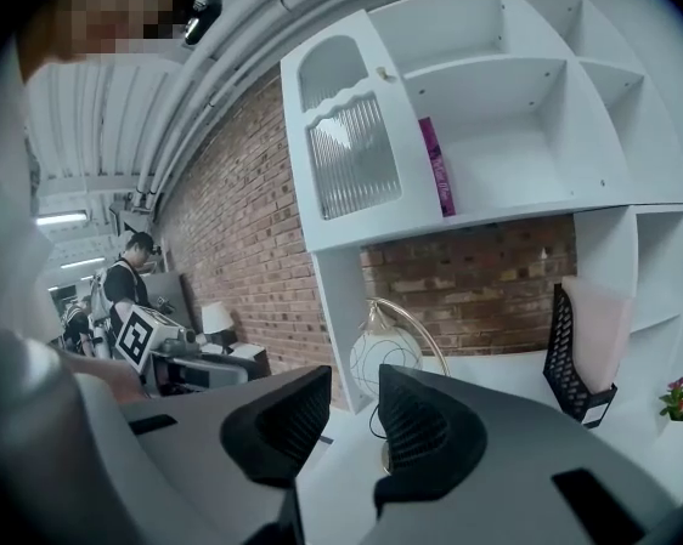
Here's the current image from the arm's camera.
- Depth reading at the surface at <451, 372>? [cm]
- 51.5 centimeters.
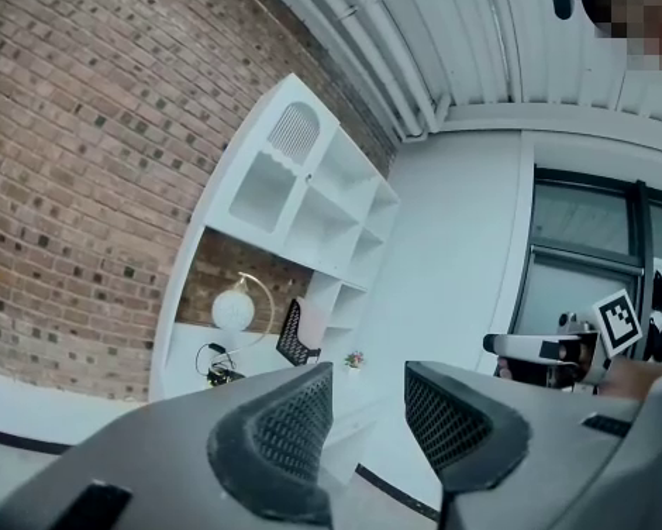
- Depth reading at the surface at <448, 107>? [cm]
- 140.1 centimeters.
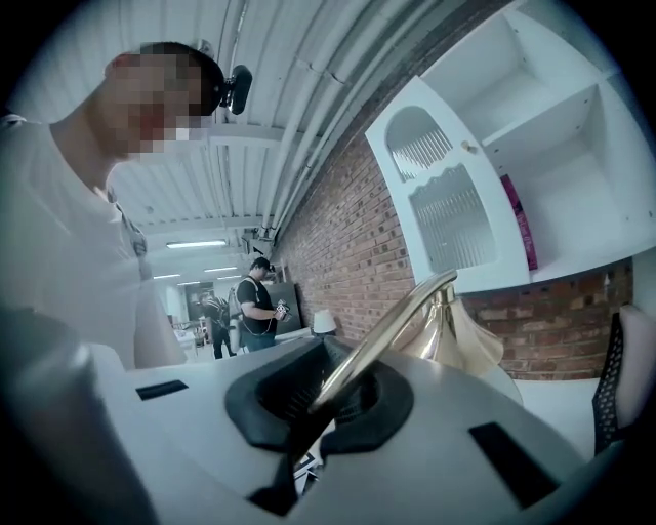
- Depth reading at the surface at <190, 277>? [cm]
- 308.5 centimeters.
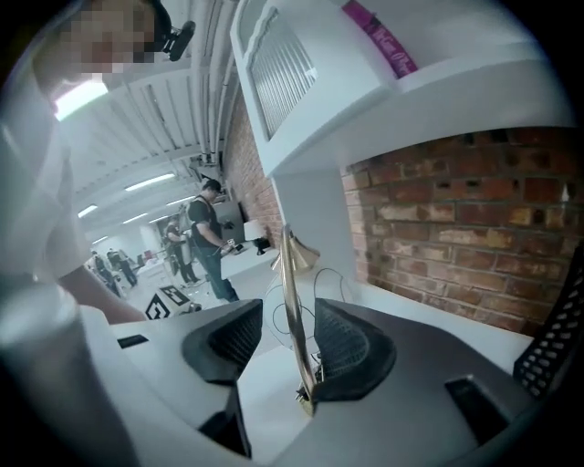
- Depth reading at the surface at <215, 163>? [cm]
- 279.0 centimeters.
